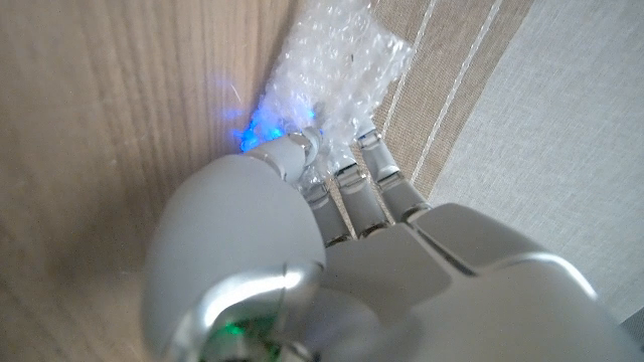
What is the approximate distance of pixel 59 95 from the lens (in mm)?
52

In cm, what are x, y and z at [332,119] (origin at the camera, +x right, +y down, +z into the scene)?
(0.9, -3.8, 13.6)

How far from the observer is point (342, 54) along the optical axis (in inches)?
5.21

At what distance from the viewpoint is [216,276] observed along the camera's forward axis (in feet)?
0.148

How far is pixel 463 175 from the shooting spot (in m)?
0.535

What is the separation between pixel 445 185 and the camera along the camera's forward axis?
557mm

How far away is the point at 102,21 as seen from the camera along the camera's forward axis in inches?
2.16

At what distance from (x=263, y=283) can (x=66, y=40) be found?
0.066m

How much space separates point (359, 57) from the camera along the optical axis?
13.4cm

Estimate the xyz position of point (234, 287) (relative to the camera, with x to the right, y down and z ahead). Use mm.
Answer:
(-17, 19, 46)

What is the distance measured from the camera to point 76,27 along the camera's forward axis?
0.168 feet

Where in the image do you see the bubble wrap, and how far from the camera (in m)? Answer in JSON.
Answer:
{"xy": [337, 60], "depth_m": 0.133}
